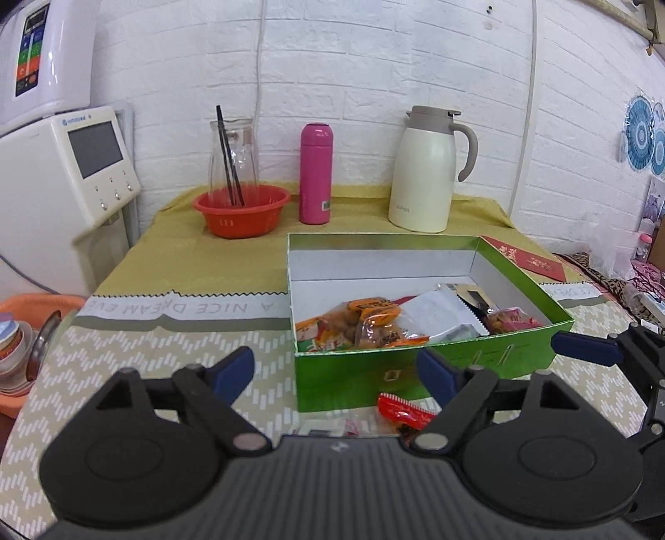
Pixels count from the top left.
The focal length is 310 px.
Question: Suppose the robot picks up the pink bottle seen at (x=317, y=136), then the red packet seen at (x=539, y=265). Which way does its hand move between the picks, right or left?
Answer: Right.

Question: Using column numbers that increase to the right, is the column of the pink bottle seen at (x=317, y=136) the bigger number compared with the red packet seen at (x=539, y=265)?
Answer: No.

